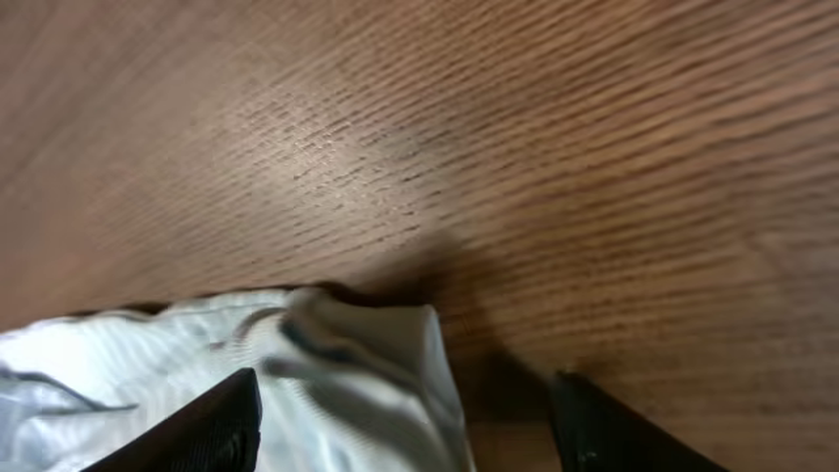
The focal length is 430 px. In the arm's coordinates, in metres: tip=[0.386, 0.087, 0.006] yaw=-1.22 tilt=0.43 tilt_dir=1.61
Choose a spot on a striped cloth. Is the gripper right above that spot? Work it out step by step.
Striped cloth: at (102, 371)
Spot straight below the gripper: (434, 361)
Offset right in the picture ≈ -0.152 m
Offset up in the picture ≈ -0.048 m
Picture right, in the arm's axes = (cos(yaw), sin(yaw)) = (cos(-1.22), sin(-1.22)) = (0.344, -0.939)
Picture up, in the arm's axes = (-sin(yaw), cos(yaw)) = (0.939, 0.344)
Move = offset right × picture right + offset up × picture up = -0.152 × (0.344, -0.939) + (-0.048) × (0.939, 0.344) = (-0.097, 0.126) m
New position = tip + move = (0.386, 0.087) + (-0.097, 0.126) = (0.289, 0.213) m
Distance to move = √((-0.097)² + 0.126²) = 0.159 m
Lined up (within 0.02 m)? 0.159 ≥ 0.02, so no
